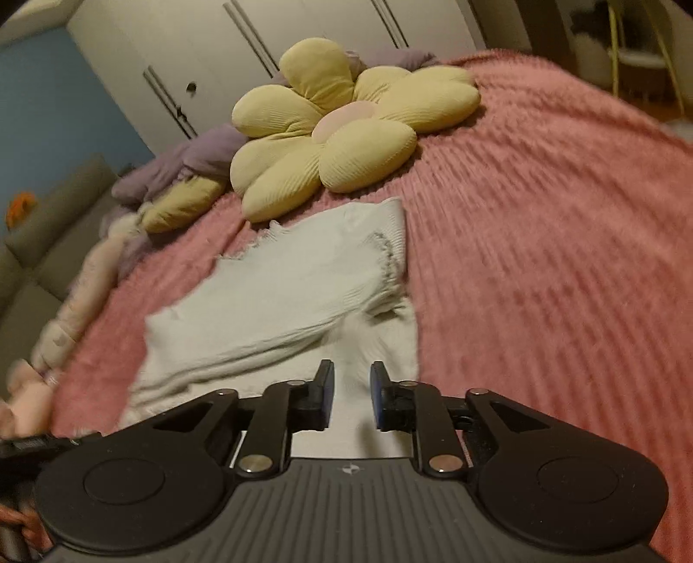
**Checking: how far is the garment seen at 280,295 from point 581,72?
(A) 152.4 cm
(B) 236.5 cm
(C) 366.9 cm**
(B)

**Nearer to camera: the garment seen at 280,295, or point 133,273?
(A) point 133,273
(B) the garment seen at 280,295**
(B)

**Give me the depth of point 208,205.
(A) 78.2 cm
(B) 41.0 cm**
(A)

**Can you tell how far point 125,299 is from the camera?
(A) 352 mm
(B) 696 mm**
(B)

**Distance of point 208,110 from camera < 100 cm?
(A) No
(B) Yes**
(A)

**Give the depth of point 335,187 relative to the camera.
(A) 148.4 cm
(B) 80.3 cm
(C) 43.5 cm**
(C)

